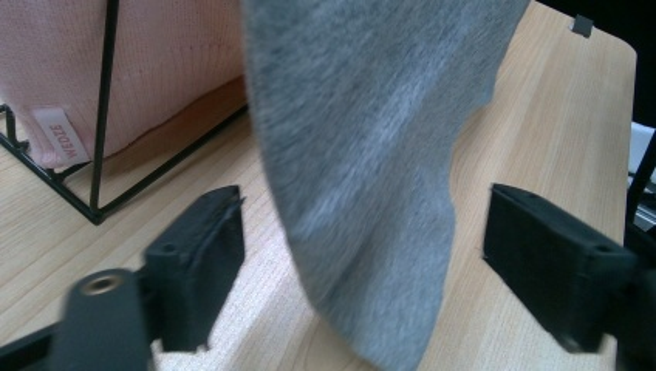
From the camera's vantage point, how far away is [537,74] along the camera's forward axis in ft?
1.047

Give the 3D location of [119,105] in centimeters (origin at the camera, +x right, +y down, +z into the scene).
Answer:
(-9.8, -3.8, 15.7)

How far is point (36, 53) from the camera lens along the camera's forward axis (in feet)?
0.387

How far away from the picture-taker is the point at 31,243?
0.156 meters

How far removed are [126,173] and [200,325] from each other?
0.146 metres

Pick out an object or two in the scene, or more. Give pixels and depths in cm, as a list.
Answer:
- small white label (62, 138): 14.9 cm
- pink hat (157, 64): 15.7 cm

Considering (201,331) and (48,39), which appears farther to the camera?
(48,39)

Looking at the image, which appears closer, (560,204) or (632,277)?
(632,277)

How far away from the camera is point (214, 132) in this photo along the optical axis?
21.1cm

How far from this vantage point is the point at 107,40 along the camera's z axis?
4.77 inches

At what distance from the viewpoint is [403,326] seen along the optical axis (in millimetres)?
158

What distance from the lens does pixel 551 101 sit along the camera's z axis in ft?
0.979

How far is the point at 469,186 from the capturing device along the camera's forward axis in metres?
0.227

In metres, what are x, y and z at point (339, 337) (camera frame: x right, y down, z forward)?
(0.005, 0.072, 0.158)

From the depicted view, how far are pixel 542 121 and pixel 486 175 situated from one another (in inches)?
3.74

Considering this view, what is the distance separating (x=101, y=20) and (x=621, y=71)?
45.3 centimetres

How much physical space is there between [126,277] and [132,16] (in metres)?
0.112

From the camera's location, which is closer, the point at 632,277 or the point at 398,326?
the point at 632,277
